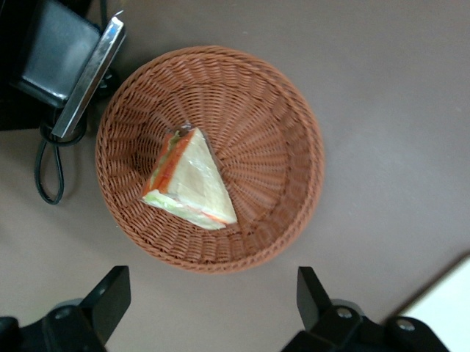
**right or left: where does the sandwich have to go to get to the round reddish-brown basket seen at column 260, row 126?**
Right

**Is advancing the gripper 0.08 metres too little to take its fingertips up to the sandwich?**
Yes

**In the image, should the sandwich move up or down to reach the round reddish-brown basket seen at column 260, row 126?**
Up

